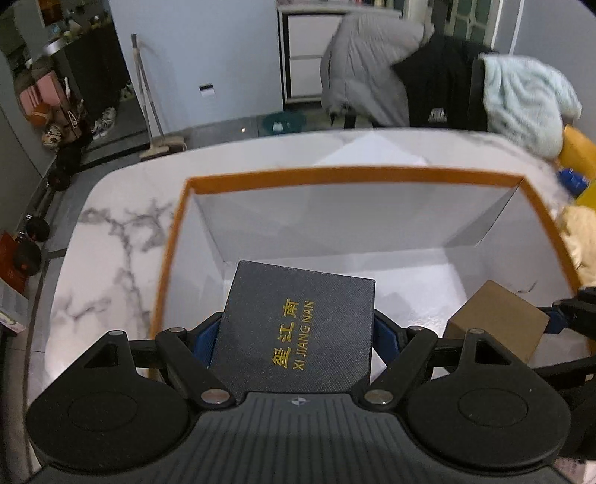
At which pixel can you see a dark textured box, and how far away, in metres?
(298, 331), 0.119 metres

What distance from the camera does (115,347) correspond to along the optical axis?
0.077 metres

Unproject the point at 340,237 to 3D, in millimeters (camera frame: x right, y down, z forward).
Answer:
(34, -12, 245)

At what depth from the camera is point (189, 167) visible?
0.323 metres

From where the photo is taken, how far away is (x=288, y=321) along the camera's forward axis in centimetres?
12.2

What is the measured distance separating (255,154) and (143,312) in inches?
8.72

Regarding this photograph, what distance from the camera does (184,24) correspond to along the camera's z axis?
39.93 inches

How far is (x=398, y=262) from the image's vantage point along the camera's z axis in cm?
25.8

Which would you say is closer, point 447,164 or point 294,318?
point 294,318

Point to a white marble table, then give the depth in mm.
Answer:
(112,238), 266 mm

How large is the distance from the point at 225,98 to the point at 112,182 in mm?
1364

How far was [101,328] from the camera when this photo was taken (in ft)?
0.682

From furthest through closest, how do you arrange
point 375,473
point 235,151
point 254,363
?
point 235,151 → point 254,363 → point 375,473

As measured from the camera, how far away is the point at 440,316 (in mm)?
228

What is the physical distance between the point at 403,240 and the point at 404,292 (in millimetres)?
50

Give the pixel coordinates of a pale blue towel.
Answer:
(522, 101)

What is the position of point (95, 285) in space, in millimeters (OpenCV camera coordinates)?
(-218, 36, 233)

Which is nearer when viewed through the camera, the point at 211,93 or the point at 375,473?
the point at 375,473

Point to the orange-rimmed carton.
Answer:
[358,173]

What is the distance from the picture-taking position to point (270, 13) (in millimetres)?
1040

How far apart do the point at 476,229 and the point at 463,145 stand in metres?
0.201
